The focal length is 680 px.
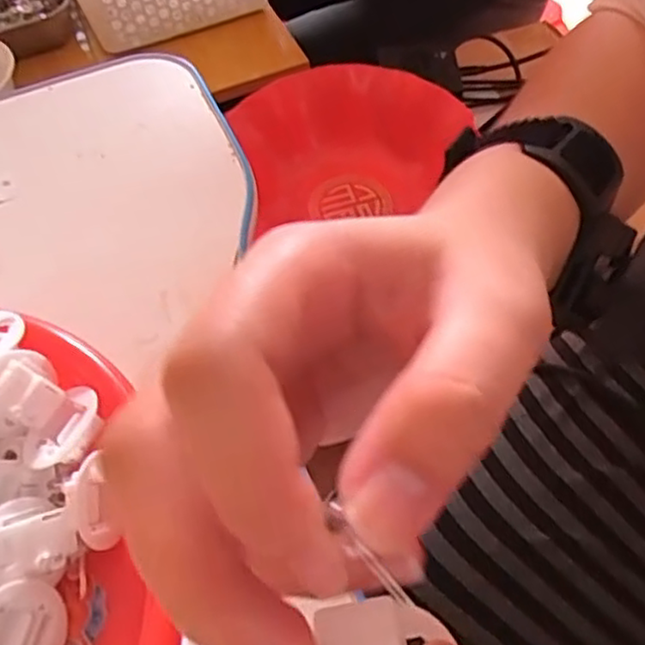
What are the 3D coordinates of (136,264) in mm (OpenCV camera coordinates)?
(-94, -31, 353)

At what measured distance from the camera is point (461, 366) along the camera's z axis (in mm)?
119

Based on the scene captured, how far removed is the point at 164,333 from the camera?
332 millimetres

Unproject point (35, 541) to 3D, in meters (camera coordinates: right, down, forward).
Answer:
(-0.094, 0.071, 0.242)

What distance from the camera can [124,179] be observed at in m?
0.387

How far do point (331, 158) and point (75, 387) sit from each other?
0.401 meters

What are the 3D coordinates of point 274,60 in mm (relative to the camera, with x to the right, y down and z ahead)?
(-55, -301, 762)

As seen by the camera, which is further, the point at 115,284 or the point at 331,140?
the point at 331,140

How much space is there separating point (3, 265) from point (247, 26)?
0.471 meters

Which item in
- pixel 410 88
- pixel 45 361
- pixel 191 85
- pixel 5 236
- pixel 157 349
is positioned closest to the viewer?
pixel 45 361

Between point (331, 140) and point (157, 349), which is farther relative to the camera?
point (331, 140)

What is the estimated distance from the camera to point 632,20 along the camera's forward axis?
11.05 inches

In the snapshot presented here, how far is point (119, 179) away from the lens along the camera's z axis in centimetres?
38.7

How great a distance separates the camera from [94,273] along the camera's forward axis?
34.7 centimetres

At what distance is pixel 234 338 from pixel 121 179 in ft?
0.997

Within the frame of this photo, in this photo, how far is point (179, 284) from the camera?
1.146ft

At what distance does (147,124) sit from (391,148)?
277 millimetres

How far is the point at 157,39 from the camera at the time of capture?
0.677m

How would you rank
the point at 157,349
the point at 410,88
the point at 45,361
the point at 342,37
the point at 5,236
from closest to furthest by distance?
the point at 45,361 < the point at 157,349 < the point at 5,236 < the point at 410,88 < the point at 342,37

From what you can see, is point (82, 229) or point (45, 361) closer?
point (45, 361)

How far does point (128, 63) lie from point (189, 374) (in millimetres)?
377

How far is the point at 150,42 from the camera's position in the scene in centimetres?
67.9

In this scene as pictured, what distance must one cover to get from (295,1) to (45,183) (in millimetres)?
515
